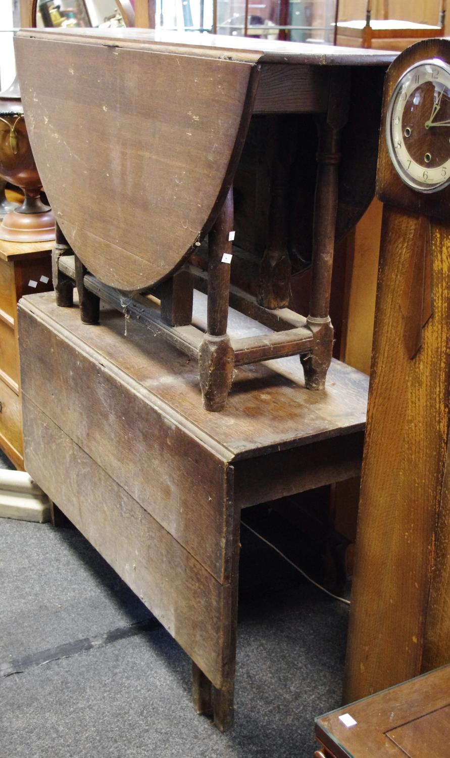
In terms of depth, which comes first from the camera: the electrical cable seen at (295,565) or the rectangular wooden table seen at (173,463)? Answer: The rectangular wooden table, it seems.
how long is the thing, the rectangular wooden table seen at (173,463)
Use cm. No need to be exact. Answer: Approximately 113 centimetres.
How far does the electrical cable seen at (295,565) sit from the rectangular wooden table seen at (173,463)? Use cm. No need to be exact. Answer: Somewhere around 92 centimetres.
